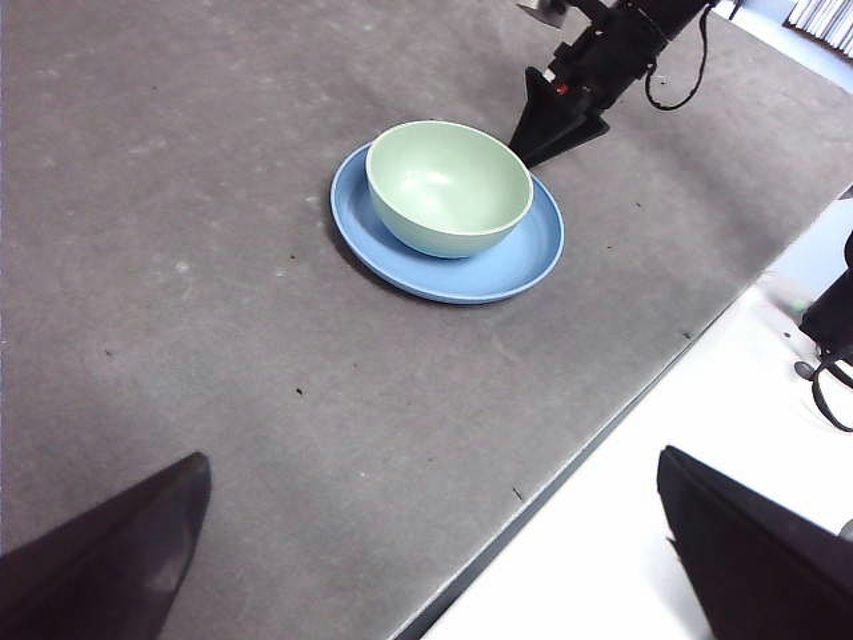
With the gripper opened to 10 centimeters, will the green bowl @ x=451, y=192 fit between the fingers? No.
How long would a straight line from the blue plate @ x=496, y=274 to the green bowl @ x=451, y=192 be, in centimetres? Straight-line distance, the blue plate @ x=496, y=274 to the green bowl @ x=451, y=192: 9.7 centimeters.
